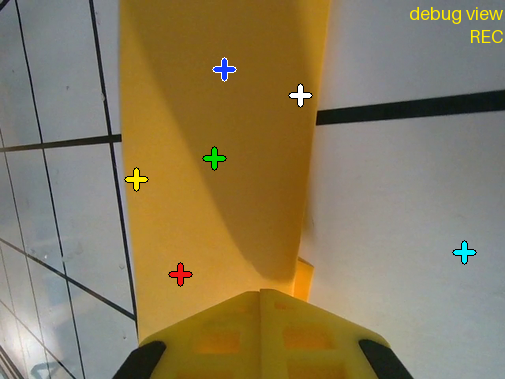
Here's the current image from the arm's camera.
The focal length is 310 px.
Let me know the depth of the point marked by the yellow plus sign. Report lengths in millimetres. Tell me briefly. Looks like 135 mm.
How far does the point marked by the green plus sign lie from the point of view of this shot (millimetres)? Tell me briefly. 103 mm or so.
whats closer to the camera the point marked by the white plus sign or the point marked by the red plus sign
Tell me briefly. That's the point marked by the white plus sign.
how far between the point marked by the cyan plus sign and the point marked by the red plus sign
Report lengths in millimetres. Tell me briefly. Close to 99 mm.
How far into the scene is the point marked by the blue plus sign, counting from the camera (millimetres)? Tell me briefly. It's about 94 mm away.
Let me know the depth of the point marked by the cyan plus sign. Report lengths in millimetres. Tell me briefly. 68 mm.
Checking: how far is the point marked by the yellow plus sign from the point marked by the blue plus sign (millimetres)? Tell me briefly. Approximately 66 mm.
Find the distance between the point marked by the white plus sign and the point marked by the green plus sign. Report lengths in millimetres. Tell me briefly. Close to 36 mm.
